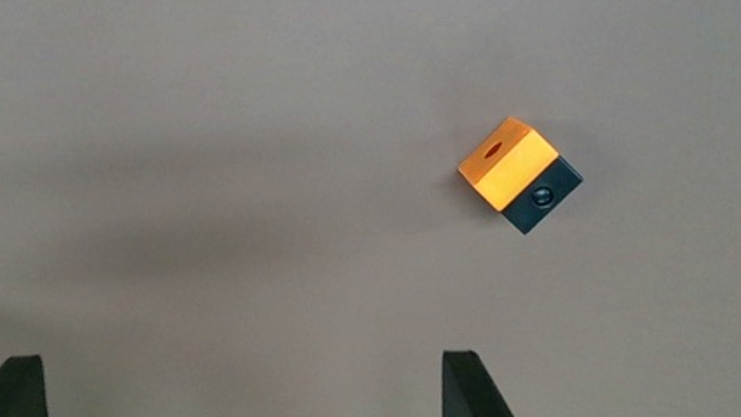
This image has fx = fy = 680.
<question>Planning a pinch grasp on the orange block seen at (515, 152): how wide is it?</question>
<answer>72 millimeters</answer>
